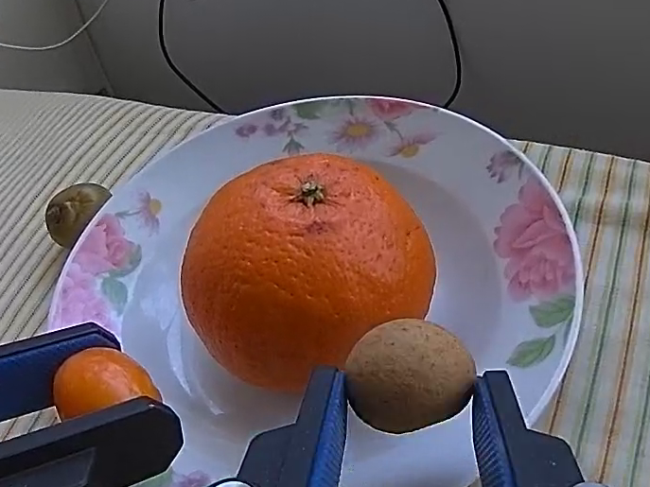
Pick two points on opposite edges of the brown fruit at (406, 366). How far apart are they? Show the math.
Actual size ≈ 2.3 cm
Opposite edges: (391, 321), (427, 427)
Size in the image = √((427 − 391)² + (427 − 321)²) = 112 px
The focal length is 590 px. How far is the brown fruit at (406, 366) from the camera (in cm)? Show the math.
Depth = focal length × actual size / size in the image = 590 × 2.3 / 112 = 12.1 cm
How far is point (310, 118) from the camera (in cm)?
23.8
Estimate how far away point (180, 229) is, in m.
0.218
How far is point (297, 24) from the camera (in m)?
0.463
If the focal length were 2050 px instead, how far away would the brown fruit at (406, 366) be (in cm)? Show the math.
Depth = focal length × actual size / size in the image = 2050 × 2.3 / 112 = 42.1 cm
